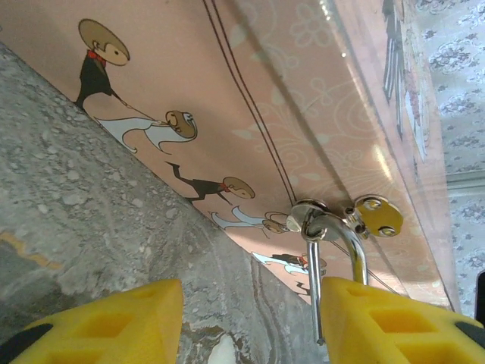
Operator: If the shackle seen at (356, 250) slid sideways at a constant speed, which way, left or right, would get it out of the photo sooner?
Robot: right
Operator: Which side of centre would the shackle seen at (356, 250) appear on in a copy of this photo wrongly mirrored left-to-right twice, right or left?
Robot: right
